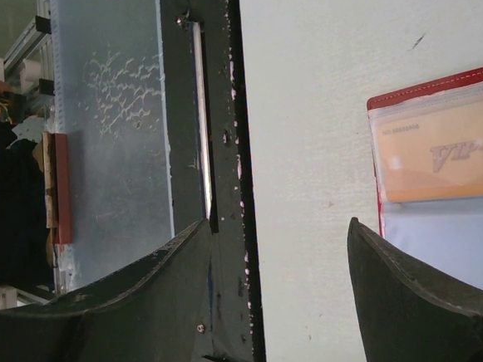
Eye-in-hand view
Toward the gold card, the wallet must move in the image in this vertical direction: up.
To line up with the gripper, the gold card must be moved to the left in this image.
As viewed by the camera, the gripper fingers sit, relative to the wallet, on the left.
